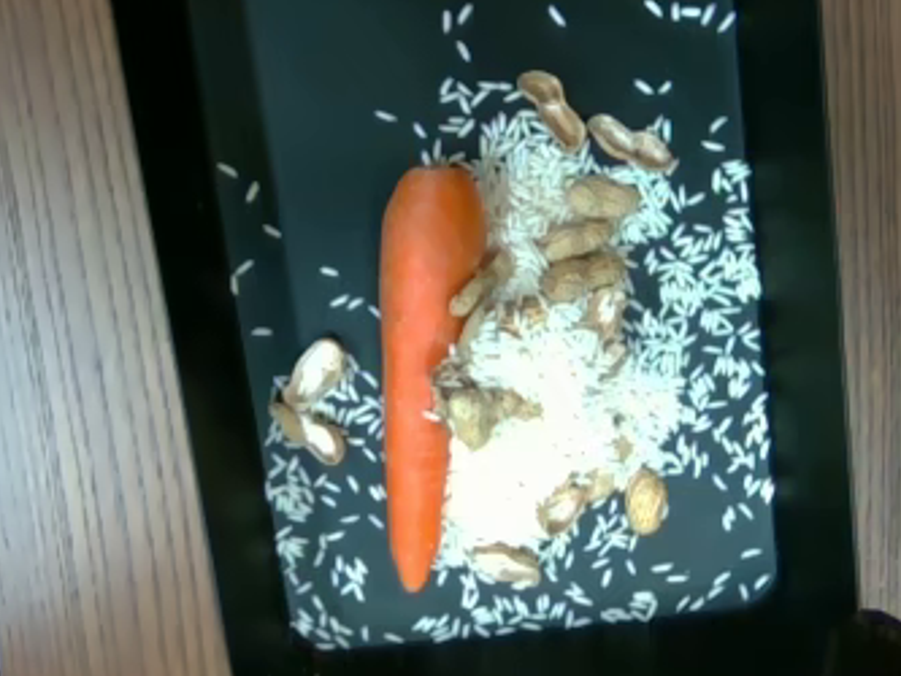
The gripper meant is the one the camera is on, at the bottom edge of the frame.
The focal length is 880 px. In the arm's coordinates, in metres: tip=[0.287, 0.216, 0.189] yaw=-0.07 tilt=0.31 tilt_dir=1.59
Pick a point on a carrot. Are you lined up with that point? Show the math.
Carrot: pixel (418, 374)
Spot straight below the gripper: (425, 367)
Offset right in the image ≈ -0.003 m
Offset up in the image ≈ -0.002 m
Image right, in the arm's axes = (cos(yaw), sin(yaw)) = (cos(-0.07), sin(-0.07)) = (0.998, -0.070)
Image up, in the arm's axes = (-sin(yaw), cos(yaw)) = (0.070, 0.998)
Move = offset right × image right + offset up × image up = -0.003 × (0.998, -0.070) + (-0.002) × (0.070, 0.998) = (-0.003, -0.002) m
Goal = tip + move = (0.287, 0.216) + (-0.003, -0.002) = (0.284, 0.214) m
Length of the move = √((-0.003)² + (-0.002)²) = 0.004 m
Lined up (within 0.02 m)? 0.004 < 0.02, so yes
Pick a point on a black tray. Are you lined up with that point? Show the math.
Black tray: pixel (190, 252)
Spot straight below the gripper: (425, 367)
Offset right in the image ≈ -0.075 m
Offset up in the image ≈ 0.033 m
Image right, in the arm's axes = (cos(yaw), sin(yaw)) = (cos(-0.07), sin(-0.07)) = (0.998, -0.070)
Image up, in the arm's axes = (-sin(yaw), cos(yaw)) = (0.070, 0.998)
Move = offset right × image right + offset up × image up = -0.075 × (0.998, -0.070) + 0.033 × (0.070, 0.998) = (-0.073, 0.038) m
Goal = tip + move = (0.287, 0.216) + (-0.073, 0.038) = (0.214, 0.254) m
Length of the move = √((-0.073)² + 0.038²) = 0.082 m
Lined up (within 0.02 m)? 0.082 ≥ 0.02, so no
